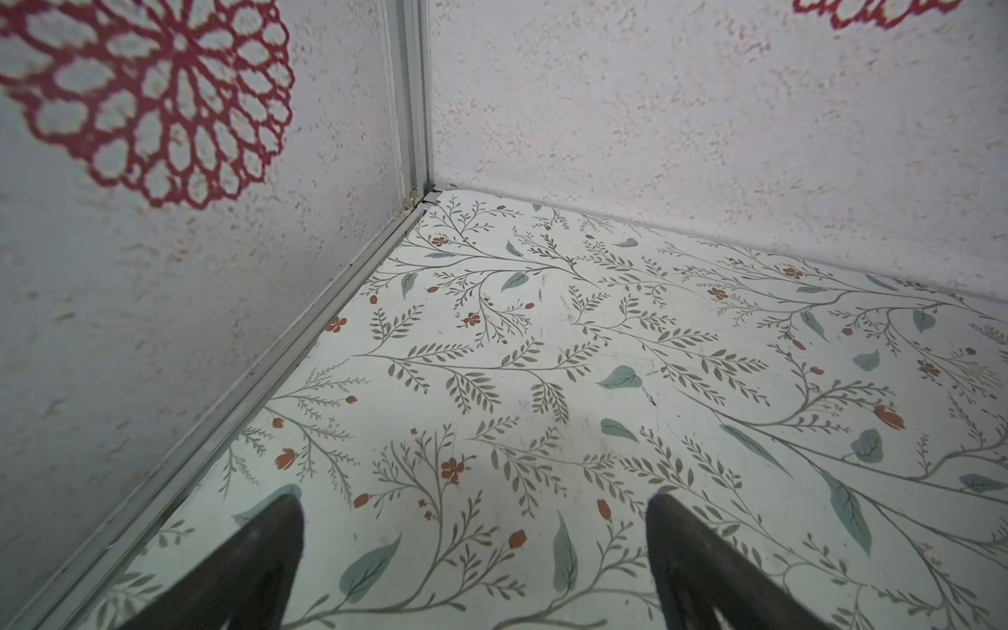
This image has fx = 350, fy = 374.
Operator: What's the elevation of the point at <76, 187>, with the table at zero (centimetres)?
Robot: About 11.1cm.
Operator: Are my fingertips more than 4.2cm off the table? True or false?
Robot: True.
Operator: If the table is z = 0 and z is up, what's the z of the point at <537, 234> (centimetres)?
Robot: About 0.0cm.
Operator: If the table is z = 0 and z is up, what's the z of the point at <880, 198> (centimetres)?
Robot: About 3.5cm.
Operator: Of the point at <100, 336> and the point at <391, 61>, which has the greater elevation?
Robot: The point at <391, 61>.
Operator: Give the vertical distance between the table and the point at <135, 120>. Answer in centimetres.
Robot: About 12.8cm.
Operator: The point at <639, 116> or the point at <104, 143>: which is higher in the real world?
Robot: The point at <104, 143>.
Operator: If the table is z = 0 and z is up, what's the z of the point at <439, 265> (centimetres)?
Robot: About 0.0cm.
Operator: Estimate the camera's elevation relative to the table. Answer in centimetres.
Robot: About 19.6cm.
